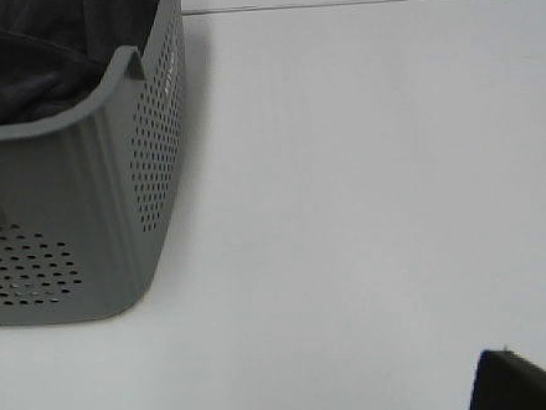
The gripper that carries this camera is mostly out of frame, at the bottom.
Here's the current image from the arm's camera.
The gap from the gripper tips to the towel at (21, 40) is around 40.4 cm.
The gap from the gripper tips to the basket at (58, 213) is around 25.0 cm.
